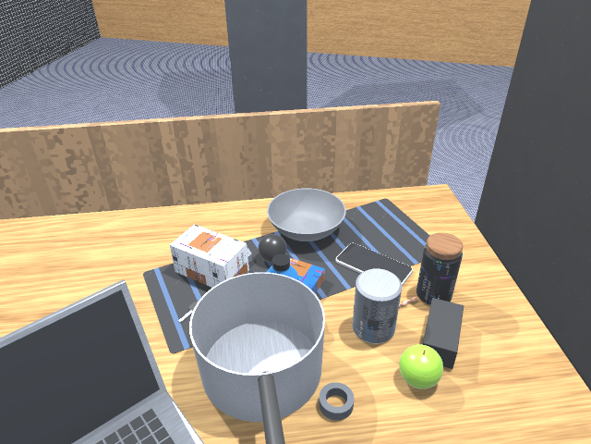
What's the z-distance of the block at <444, 329> from the camera?
about 799 mm

I want to know how far point <183, 269> is from the camera.
about 960 mm

is the pot at <259, 341> more distant from the lens than the bowl at <306, 214>
Write 1 for yes and 0 for no.
0

How far does the block at <444, 329> sit from the bowl at <306, 214>?
about 433 mm

Which is closer to where the photo was taken from, point <253, 85> or the phone at <371, 259>?
the phone at <371, 259>

How far back from the lens is point <427, 339>?
about 784 mm

Which is nearer to the camera, would you say: point <317, 228> or point <482, 368>?
point <482, 368>

How far away does point <302, 243> sit from the point where this was shot?
about 1046 mm

